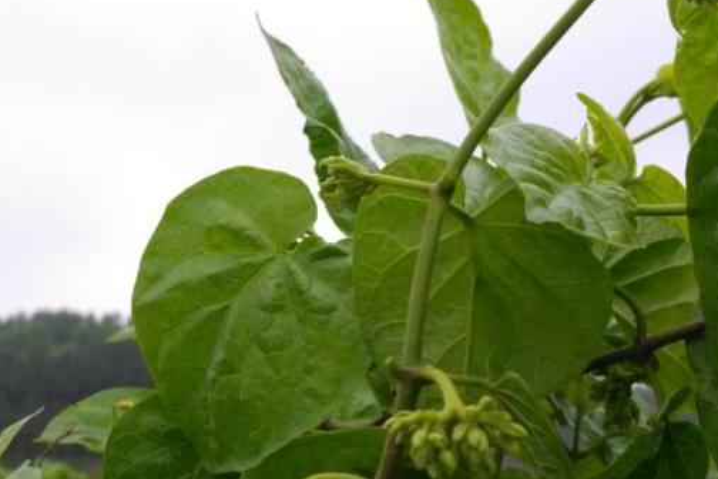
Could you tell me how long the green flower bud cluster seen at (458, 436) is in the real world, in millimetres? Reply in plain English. Along its longest axis, the green flower bud cluster seen at (458, 436) measures 34 millimetres.
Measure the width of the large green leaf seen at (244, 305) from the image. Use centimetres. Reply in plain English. The true width of the large green leaf seen at (244, 305) is 7.3 centimetres.
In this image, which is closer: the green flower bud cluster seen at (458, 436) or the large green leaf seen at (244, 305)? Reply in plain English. Weighing the green flower bud cluster seen at (458, 436) against the large green leaf seen at (244, 305) for camera distance, the nearer is the green flower bud cluster.
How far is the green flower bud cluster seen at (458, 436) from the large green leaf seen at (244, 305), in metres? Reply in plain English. The 3D distance between the green flower bud cluster seen at (458, 436) and the large green leaf seen at (244, 305) comes to 0.145 metres.
